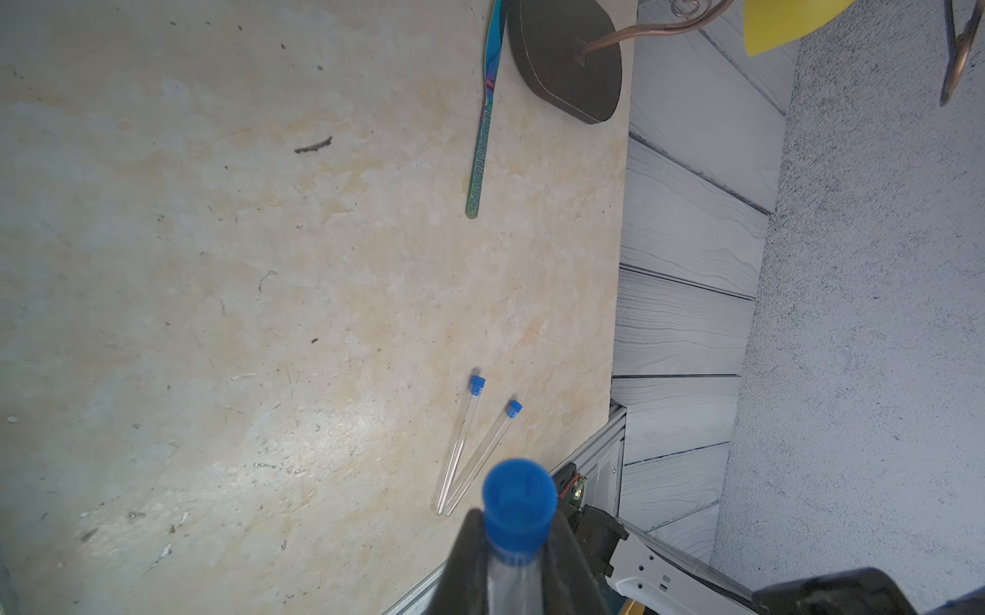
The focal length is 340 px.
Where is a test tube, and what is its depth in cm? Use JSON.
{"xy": [504, 419], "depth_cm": 47.7}
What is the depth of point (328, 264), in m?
0.28
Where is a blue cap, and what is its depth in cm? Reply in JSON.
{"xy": [521, 534], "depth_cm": 7.1}
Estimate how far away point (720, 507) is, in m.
0.70
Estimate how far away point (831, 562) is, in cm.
58.7
